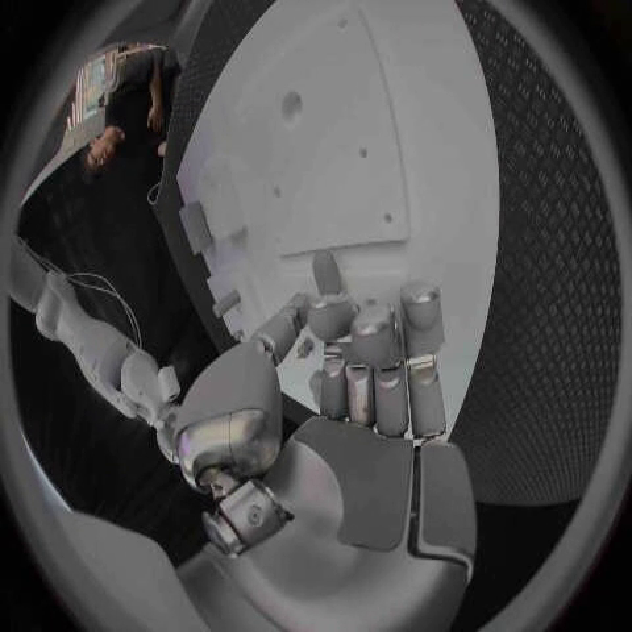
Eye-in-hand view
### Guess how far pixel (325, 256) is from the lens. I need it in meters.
0.114 m

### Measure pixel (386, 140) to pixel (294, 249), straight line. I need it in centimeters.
9.0 cm

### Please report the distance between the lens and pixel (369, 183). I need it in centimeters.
8.3 cm

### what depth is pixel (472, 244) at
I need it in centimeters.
7.0 cm

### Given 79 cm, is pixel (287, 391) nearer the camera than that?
yes

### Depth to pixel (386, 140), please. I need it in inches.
2.7 in

